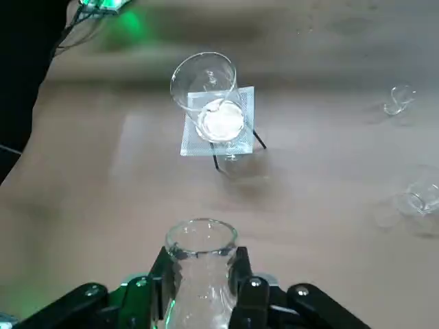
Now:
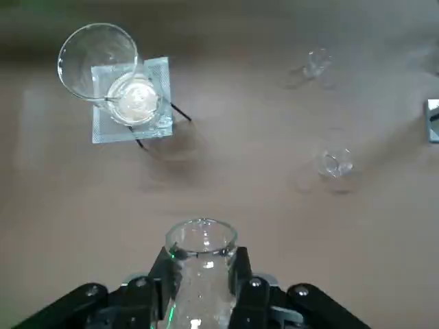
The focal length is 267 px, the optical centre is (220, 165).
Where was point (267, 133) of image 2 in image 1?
[342, 166]
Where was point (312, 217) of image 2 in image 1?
[391, 259]
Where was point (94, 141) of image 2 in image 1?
[181, 153]
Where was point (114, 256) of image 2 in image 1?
hidden
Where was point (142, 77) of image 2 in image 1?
[230, 102]
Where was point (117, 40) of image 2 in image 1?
[221, 66]
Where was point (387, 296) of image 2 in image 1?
out of view
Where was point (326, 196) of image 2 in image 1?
[408, 237]
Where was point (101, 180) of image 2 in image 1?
[177, 195]
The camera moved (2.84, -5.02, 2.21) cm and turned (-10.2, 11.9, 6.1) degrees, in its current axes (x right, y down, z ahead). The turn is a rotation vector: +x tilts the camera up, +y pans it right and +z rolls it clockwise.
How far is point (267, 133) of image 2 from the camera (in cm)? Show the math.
In image 1: (342, 166)
Lens distortion: small
With the camera's turn undone = (342, 166) rotated by (10.2, -11.9, -6.1) degrees = (279, 110)
Parallax in y = 110 - 133 = -23 px
Pixels from centre = 110 - 165 = -55 px
Depth = (focal length * move down - pixels from centre * move ahead) / parallax = (267 * (-5.02) - (-55) * 2.21) / (-23) = (-1340.34 - (-121.55)) / (-23) = -1218.79 / (-23) = 53.0 cm
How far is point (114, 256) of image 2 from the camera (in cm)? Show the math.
In image 1: hidden, so can't triangulate
Depth by eye: about 51.4 cm
